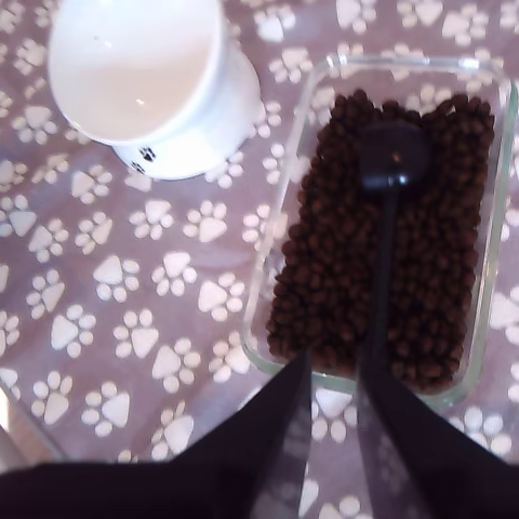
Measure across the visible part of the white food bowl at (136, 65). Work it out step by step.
True size ≈ 13.6 cm
Opposite edges: (52, 90), (258, 90)
Size in the image = 258 − 52 = 206 px
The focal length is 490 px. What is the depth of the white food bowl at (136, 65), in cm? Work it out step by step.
Distance = focal length × true size / size in the image = 490 × 13.6 / 206 = 32.3 cm
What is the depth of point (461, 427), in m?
0.27
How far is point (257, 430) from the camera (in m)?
0.09
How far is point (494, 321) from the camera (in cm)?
28.0
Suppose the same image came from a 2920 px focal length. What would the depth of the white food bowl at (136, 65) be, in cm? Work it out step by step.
Distance = focal length × true size / size in the image = 2920 × 13.6 / 206 = 192.8 cm
